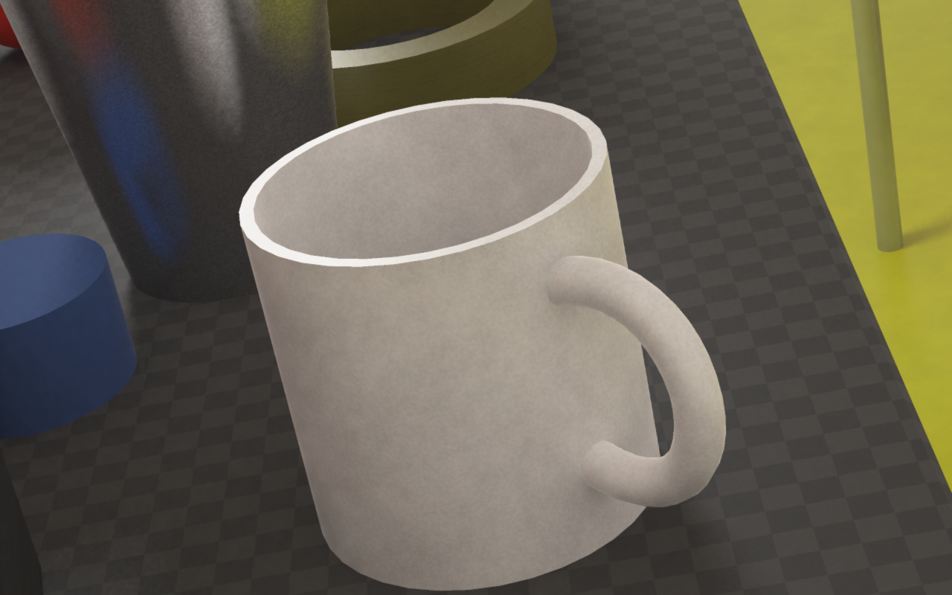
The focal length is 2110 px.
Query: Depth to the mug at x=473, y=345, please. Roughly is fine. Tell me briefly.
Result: About 413 mm.
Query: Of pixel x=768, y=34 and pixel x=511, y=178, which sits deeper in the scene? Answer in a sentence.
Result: The more distant is pixel x=768, y=34.
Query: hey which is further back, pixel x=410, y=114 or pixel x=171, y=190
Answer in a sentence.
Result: That's pixel x=171, y=190.
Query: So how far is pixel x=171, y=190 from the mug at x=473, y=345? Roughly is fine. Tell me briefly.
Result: Close to 172 mm.
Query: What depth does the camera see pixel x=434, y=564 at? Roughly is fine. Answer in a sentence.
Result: I'd say 438 mm.
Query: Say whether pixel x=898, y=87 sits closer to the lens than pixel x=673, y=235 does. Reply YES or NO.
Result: NO
